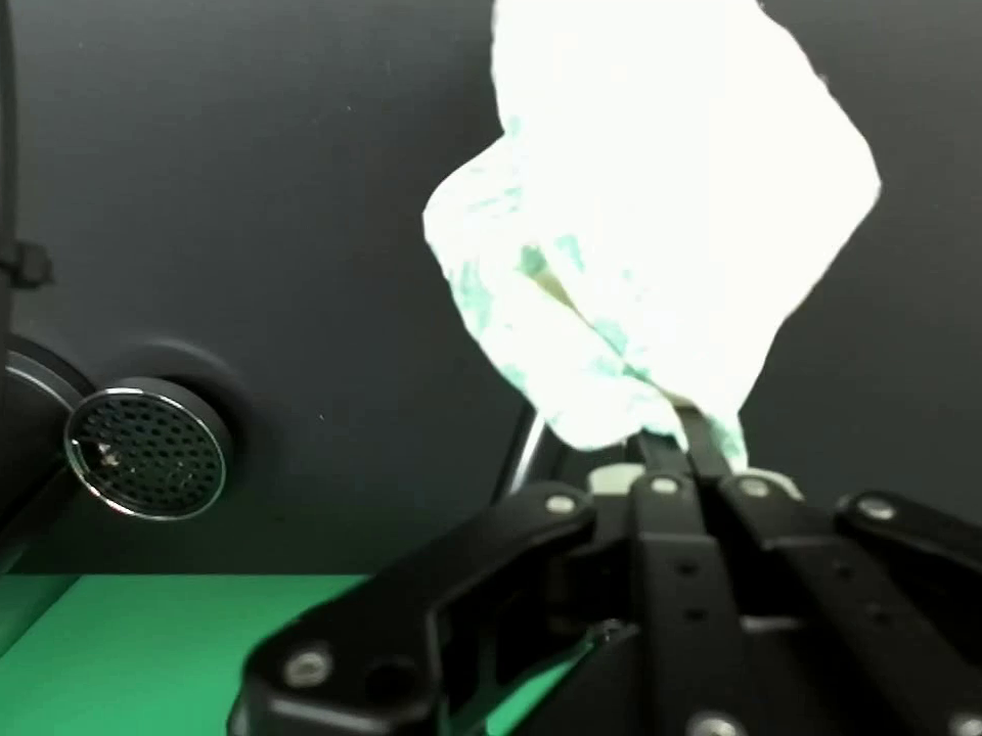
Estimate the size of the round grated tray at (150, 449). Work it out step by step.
Real span: about 8.9 cm
Opposite edges: (67, 428), (227, 468)
Span in the image = sqrt((227 - 67)^2 + (468 - 428)^2) = 165 px
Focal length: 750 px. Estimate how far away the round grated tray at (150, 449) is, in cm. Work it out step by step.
Depth = focal length * real span / span in the image = 750 * 8.9 / 165 = 40.5 cm
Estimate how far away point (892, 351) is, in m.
0.425
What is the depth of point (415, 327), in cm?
42.1
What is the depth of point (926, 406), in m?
0.441
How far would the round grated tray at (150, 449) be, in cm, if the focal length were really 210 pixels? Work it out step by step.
Depth = focal length * real span / span in the image = 210 * 8.9 / 165 = 11.3 cm
